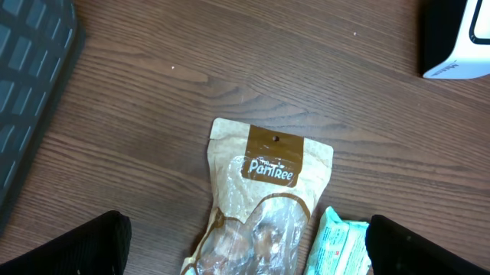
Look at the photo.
> If the photo were rotated 360 degrees, which side would the teal packet at (339,258) end up on, right or left?
right
> With col = 1 - int(2 * x / width), which index would the teal packet at (339,258) get, column 0 or column 1?
column 0
